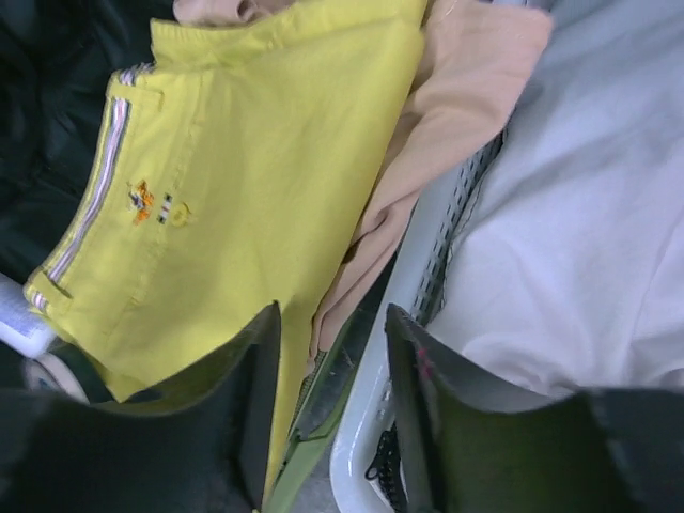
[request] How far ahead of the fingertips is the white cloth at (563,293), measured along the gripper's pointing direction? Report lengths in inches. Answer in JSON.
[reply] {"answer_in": 1.5}
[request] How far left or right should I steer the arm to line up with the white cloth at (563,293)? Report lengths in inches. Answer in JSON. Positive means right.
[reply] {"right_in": 4.5}
